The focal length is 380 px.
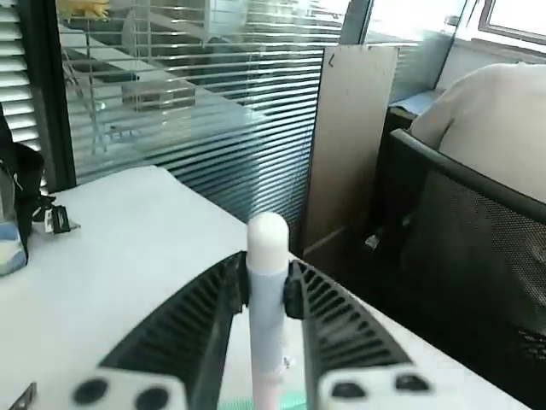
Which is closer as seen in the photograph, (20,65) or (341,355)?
(341,355)

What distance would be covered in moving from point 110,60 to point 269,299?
2.168 ft

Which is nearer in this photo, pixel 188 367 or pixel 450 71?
pixel 188 367

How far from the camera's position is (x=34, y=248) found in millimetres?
538

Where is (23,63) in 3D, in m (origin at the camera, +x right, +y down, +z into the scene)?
(-0.370, -0.202, 0.548)

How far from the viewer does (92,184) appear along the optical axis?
2.276 feet

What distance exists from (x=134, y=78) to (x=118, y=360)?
2.336ft

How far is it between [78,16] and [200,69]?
25.3 cm

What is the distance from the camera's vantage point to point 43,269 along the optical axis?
0.512 m

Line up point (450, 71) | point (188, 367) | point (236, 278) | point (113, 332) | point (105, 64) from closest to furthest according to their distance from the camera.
point (188, 367) → point (236, 278) → point (113, 332) → point (105, 64) → point (450, 71)

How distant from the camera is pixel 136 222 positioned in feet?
2.048

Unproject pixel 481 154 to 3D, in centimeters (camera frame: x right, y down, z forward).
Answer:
(37.1, -9.5, 72.1)

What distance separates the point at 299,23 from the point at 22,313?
81.8 cm

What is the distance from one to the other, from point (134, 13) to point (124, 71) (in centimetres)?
9.8

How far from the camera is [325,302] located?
0.353 feet

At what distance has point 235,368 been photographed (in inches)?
17.37

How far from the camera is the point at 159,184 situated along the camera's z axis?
730mm

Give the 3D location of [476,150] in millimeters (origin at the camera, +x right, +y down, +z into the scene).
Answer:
(365, -103, 727)

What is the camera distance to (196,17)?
73.5cm

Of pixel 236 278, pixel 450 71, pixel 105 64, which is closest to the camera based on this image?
pixel 236 278

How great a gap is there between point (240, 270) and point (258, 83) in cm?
86.0

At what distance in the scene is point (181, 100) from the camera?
799mm

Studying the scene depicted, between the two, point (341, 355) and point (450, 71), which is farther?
point (450, 71)
